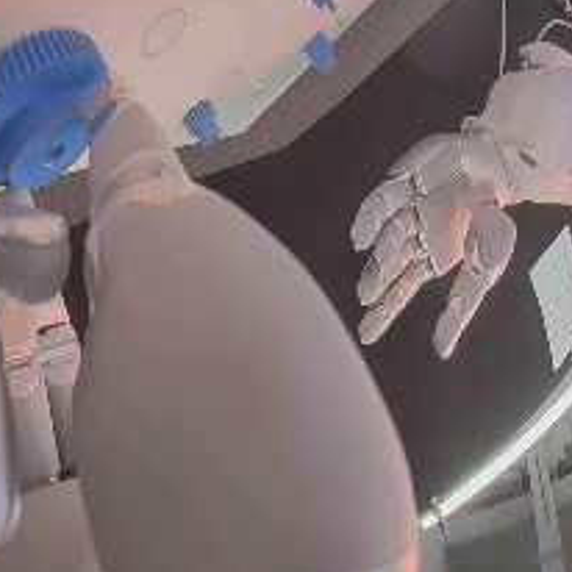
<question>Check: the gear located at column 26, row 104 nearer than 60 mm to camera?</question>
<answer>nope</answer>
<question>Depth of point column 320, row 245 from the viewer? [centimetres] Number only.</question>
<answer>105</answer>
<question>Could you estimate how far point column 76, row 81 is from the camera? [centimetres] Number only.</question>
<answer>10</answer>
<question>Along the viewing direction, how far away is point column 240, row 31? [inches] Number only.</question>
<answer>8</answer>
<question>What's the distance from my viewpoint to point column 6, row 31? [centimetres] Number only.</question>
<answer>7</answer>
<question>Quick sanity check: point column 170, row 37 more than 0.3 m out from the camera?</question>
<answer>nope</answer>
